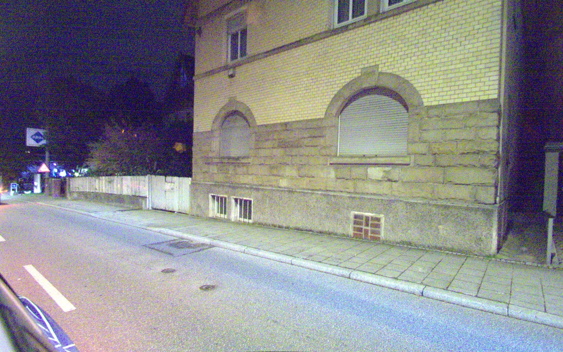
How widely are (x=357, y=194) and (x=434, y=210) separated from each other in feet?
5.10

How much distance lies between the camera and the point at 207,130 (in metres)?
10.4

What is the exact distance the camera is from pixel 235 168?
935cm

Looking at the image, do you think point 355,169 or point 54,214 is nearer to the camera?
point 355,169

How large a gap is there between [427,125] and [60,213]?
15592 mm

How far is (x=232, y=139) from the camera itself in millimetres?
9803

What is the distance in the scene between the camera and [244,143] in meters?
9.44

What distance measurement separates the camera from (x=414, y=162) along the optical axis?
5803 mm

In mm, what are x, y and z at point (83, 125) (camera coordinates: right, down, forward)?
(-21528, -5295, 32518)

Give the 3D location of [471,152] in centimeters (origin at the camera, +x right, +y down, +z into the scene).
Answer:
(343, -40, 517)

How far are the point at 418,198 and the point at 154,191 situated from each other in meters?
10.9

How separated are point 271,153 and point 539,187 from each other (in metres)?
11.6

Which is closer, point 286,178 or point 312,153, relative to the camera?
point 312,153

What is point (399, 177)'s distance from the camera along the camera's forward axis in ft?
19.5

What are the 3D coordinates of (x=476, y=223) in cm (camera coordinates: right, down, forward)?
(343, 82, 505)

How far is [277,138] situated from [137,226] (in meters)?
5.15

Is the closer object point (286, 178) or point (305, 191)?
point (305, 191)

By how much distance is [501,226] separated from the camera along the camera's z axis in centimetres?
485

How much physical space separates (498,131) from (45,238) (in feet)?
34.1

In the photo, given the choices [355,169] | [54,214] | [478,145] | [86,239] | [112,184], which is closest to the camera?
[478,145]

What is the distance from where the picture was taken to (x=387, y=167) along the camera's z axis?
6147 millimetres

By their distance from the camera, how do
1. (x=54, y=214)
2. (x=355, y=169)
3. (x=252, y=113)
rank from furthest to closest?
(x=54, y=214) > (x=252, y=113) > (x=355, y=169)

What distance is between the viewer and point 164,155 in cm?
1846
